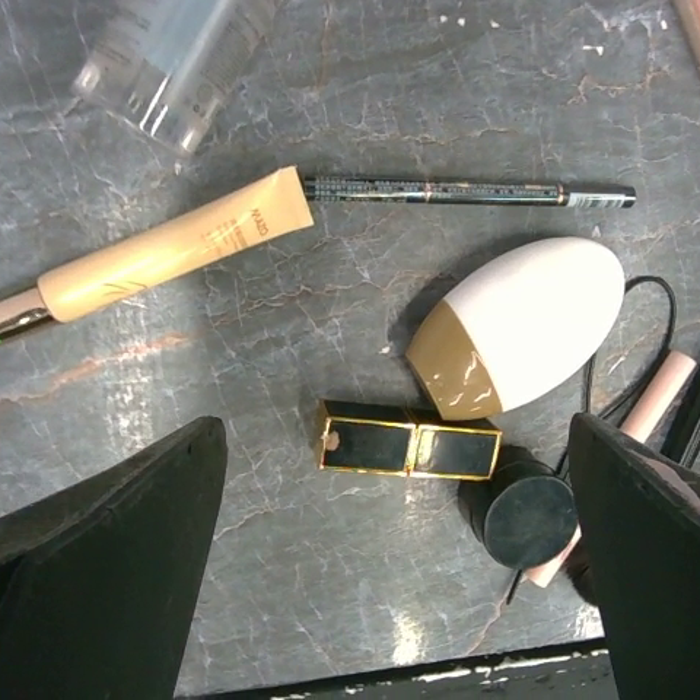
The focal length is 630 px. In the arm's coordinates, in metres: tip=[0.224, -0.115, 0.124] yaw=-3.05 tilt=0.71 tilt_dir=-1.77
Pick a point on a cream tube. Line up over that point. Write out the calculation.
Cream tube: pixel (261, 212)
Where the gripper would land: (328, 341)
Offset right in the picture ≈ -0.025 m
Offset up in the picture ≈ 0.052 m
Picture right, in the arm's axes = (cos(yaw), sin(yaw)) = (cos(-3.05), sin(-3.05)) = (-0.996, -0.091)
Picture up, in the arm's axes = (-sin(yaw), cos(yaw)) = (0.091, -0.996)
Move = offset right × picture right + offset up × picture up = -0.025 × (-0.996, -0.091) + 0.052 × (0.091, -0.996) = (0.030, -0.050) m
New position = tip + move = (0.224, -0.115) + (0.030, -0.050) = (0.254, -0.165) m
Distance to move = √(0.030² + (-0.050)²) = 0.058 m
Lined up before the move (within 0.02 m)? 0.058 ≥ 0.02, so no
